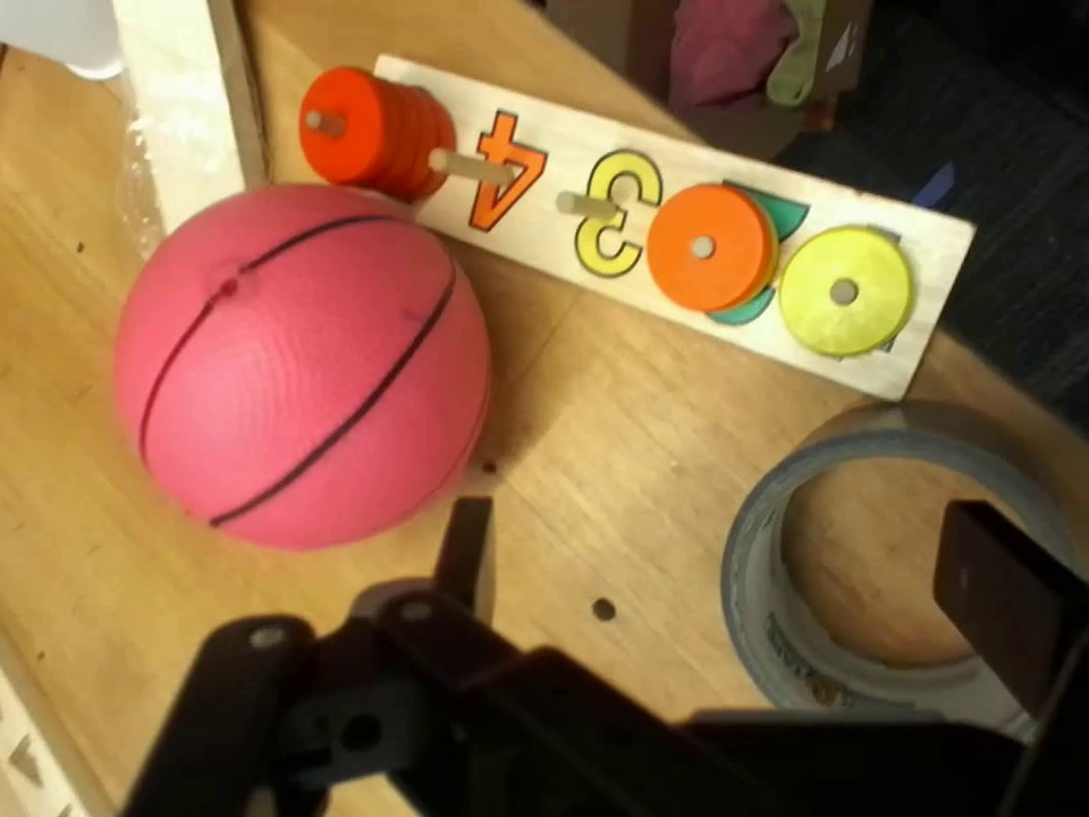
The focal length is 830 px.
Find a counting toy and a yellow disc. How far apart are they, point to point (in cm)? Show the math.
Counting toy: pixel (768, 257), depth: about 23.7 cm
Yellow disc: pixel (844, 296), depth: about 23.6 cm
Gap across the image: about 2.4 cm
Depth gap = 23.7 - 23.6 = 0.1 cm
Distance = sqrt(gap across the image^2 + depth gap^2) = sqrt(2.4^2 + 0.1^2) = 2.4 cm
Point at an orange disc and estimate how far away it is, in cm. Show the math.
Pixel: (712, 234)
Edge pixels: (664, 203), (755, 294)
Size in pixels = sqrt((755 - 664)^2 + (294 - 203)^2) = 129 px
True size: about 3.8 cm
Distance from the camera = focal length * true size / size in pixels = 830 * 3.8 / 129 = 24.4 cm
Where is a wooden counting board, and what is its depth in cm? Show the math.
Pixel: (597, 168)
Edge pixels: (629, 305), (677, 140)
Size in pixels = sqrt((677 - 629)^2 + (305 - 140)^2) = 172 px
True size: about 5.4 cm
Distance from the camera = focal length * true size / size in pixels = 830 * 5.4 / 172 = 26.1 cm
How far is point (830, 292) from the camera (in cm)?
23.7
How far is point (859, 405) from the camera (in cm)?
26.1
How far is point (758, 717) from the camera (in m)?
0.098
